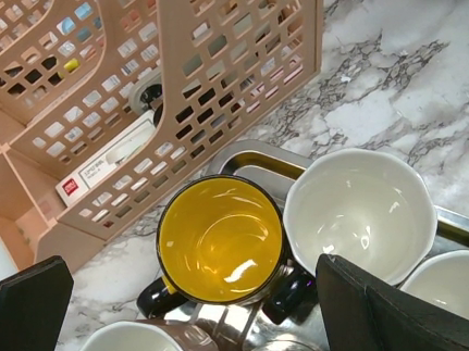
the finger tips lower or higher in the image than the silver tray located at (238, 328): higher
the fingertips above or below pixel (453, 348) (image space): above
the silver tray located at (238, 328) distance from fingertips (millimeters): 219
